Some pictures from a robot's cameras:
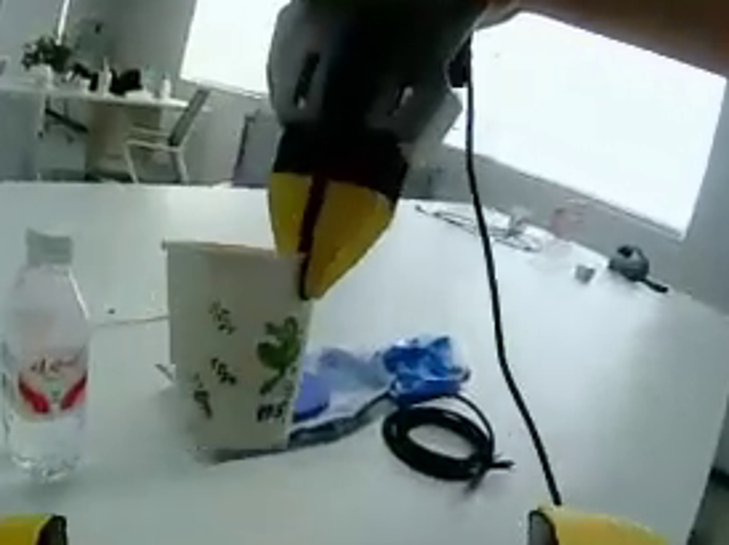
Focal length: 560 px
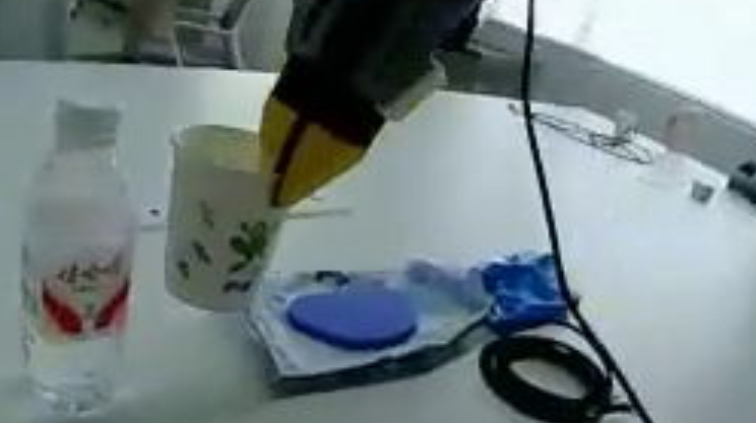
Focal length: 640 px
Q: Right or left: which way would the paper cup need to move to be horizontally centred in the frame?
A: right
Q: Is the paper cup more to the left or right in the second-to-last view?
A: left
